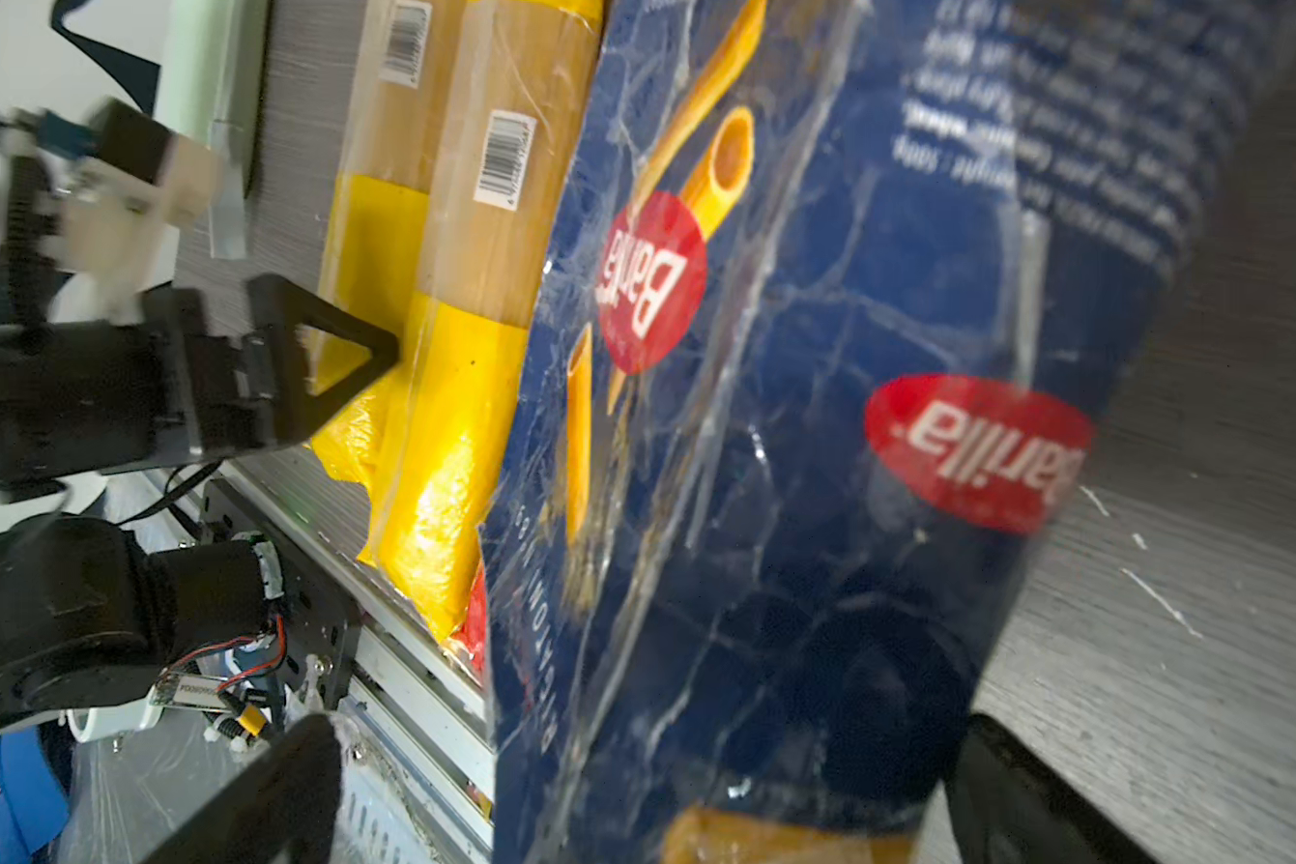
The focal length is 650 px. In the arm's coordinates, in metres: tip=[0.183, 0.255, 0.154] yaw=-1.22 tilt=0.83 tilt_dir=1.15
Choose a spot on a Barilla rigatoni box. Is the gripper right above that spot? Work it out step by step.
Barilla rigatoni box: pixel (963, 3)
Going straight down, the gripper lands at: (914, 568)
Offset right in the picture: about 0.047 m
Offset up in the picture: about 0.083 m
Picture right, in the arm's axes = (cos(yaw), sin(yaw)) = (cos(-1.22), sin(-1.22)) = (0.344, -0.939)
Picture up, in the arm's axes = (-sin(yaw), cos(yaw)) = (0.939, 0.344)
Move = offset right * picture right + offset up * picture up = 0.047 * (0.344, -0.939) + 0.083 * (0.939, 0.344) = (0.094, -0.016) m
New position = tip + move = (0.183, 0.255) + (0.094, -0.016) = (0.277, 0.239) m
Length of the move = sqrt(0.094^2 + (-0.016)^2) = 0.095 m
Lined up (within 0.02 m)? 0.095 >= 0.02, so no
